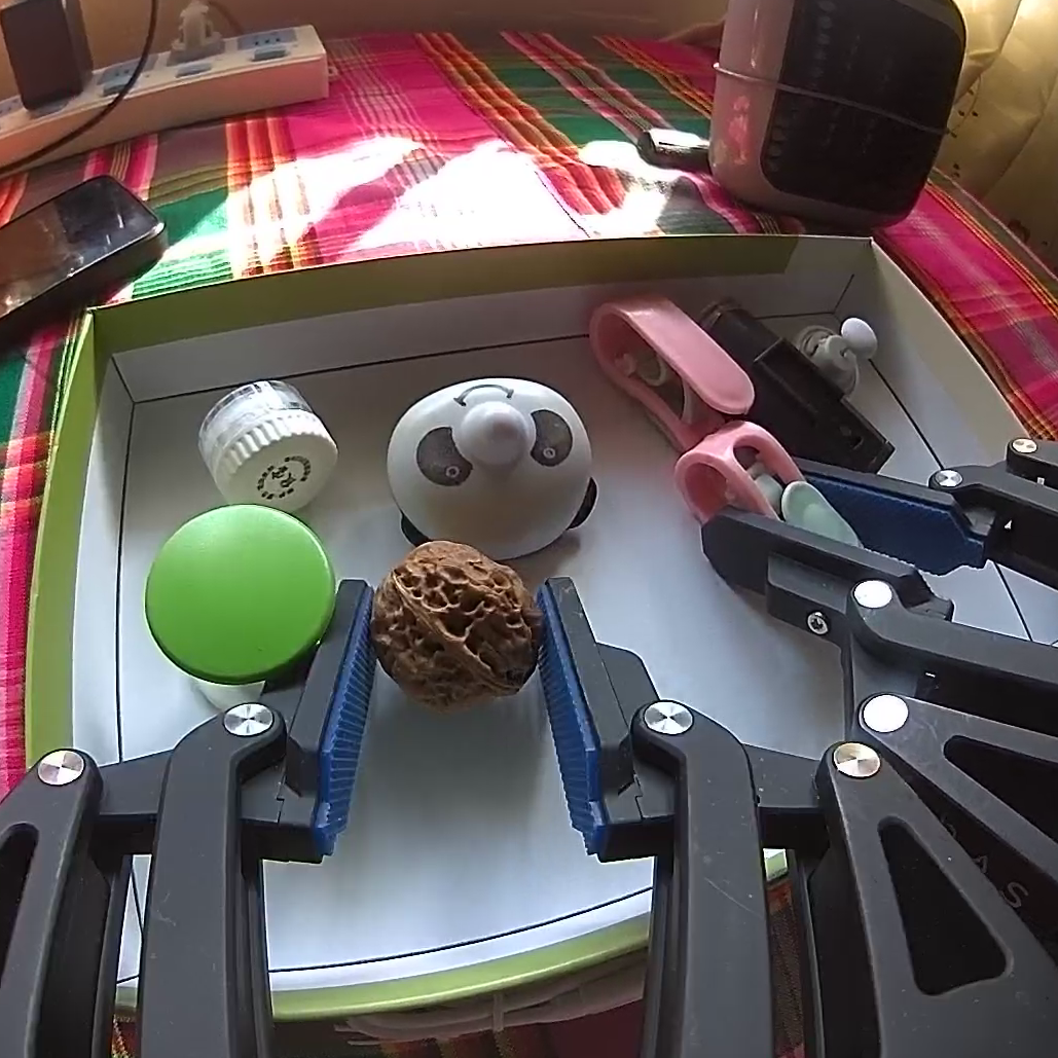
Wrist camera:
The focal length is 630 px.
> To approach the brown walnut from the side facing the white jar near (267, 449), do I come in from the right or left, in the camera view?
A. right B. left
B
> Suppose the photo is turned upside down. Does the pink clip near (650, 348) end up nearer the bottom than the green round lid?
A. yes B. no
A
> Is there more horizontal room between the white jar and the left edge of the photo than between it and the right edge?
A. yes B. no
B
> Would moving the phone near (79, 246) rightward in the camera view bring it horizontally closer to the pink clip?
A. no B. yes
B
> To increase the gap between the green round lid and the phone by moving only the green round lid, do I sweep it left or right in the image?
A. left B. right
B
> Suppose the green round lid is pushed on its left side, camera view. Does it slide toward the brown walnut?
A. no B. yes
B
